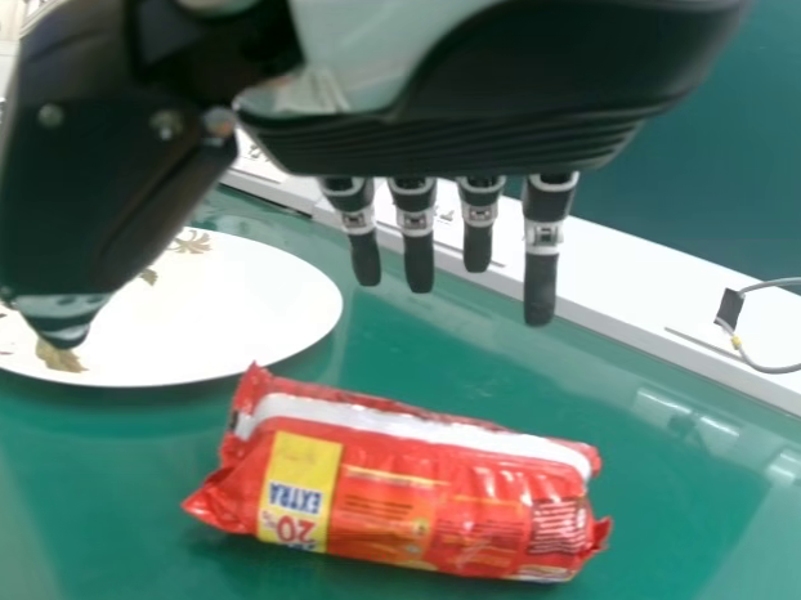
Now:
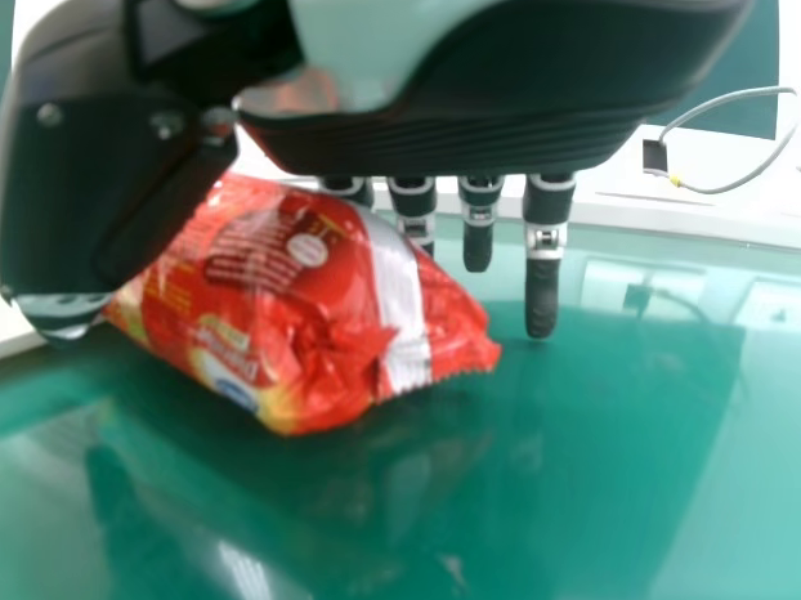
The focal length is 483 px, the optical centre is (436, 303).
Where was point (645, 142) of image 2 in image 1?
[727, 290]
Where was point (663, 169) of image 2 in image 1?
[732, 324]
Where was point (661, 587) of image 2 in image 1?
out of view
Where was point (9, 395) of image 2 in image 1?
[157, 418]
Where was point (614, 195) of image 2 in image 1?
[680, 334]
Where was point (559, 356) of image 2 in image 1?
hidden
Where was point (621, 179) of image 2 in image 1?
[691, 321]
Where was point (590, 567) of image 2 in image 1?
out of view
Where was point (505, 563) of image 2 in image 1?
out of view
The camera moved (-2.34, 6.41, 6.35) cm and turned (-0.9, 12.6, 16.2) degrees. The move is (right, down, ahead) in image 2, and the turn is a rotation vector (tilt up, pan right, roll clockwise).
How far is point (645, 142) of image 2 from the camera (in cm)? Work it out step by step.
Same point in image 1: (727, 290)
Lens distortion: too large to triangulate
Depth by eye: about 41.2 cm
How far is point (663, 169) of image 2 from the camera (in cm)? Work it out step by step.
Same point in image 1: (732, 324)
Lens distortion: too large to triangulate
Depth by eye: about 39.1 cm
